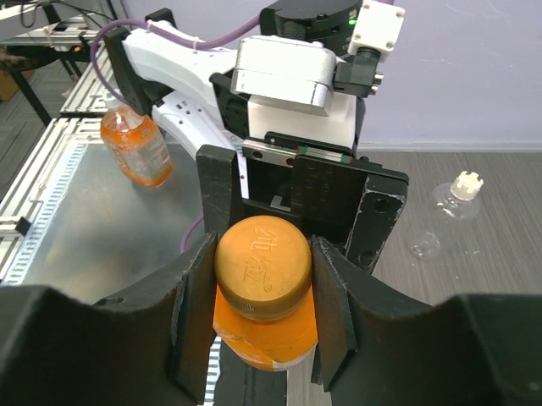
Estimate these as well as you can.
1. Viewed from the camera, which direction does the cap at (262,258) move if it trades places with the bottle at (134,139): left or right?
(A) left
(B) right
(A)
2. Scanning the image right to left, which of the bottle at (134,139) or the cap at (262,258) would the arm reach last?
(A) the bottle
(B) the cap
(A)
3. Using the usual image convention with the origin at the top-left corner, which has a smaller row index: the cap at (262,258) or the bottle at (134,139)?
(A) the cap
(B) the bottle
(B)
